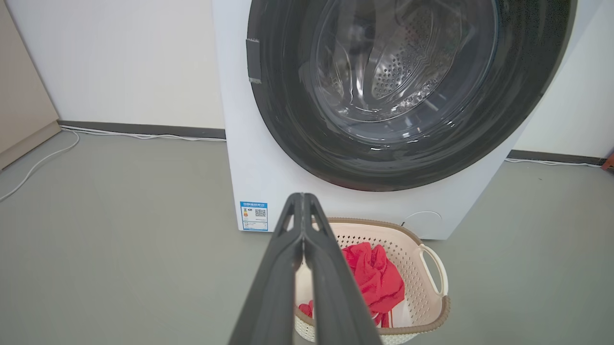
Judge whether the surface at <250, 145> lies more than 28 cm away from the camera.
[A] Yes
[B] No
A
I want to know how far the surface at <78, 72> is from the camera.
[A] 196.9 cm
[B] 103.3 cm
B
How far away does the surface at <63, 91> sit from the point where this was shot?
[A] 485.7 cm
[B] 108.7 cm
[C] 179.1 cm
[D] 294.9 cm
B
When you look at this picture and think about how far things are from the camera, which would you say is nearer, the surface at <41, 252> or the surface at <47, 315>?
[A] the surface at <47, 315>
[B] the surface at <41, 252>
A
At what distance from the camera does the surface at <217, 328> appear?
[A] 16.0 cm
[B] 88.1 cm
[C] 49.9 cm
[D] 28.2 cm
C
